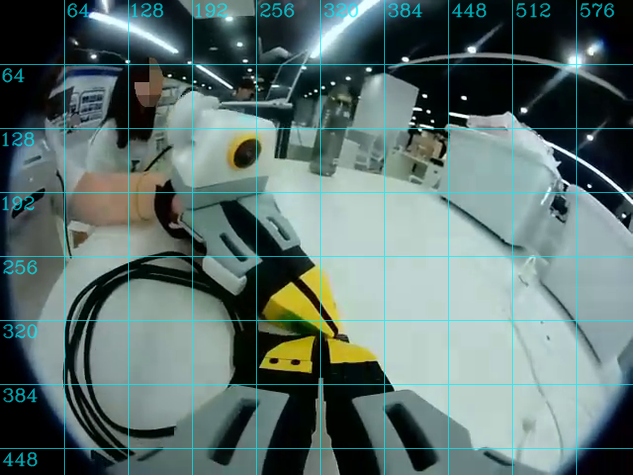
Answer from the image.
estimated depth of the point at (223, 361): 101 mm
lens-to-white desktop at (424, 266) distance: 248 mm
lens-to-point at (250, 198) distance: 166 mm
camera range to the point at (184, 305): 126 mm
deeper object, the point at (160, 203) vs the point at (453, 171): the point at (453, 171)
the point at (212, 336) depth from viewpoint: 113 mm
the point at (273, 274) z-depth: 131 mm
